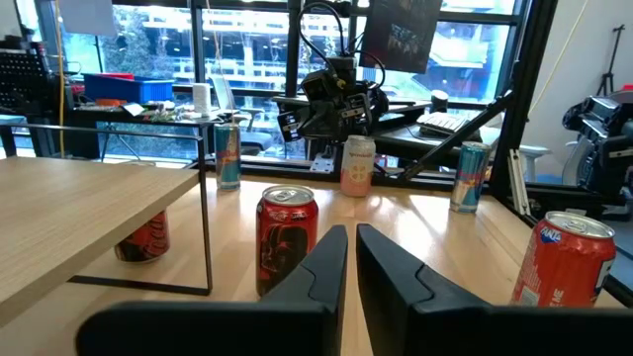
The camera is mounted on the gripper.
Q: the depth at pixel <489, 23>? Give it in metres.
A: 3.22
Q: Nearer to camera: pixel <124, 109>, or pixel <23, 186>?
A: pixel <23, 186>
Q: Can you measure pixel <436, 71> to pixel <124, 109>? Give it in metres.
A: 2.95
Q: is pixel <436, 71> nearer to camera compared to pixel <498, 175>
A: No
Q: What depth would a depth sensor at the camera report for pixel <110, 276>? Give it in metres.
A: 0.38
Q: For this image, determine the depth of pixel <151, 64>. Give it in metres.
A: 3.22
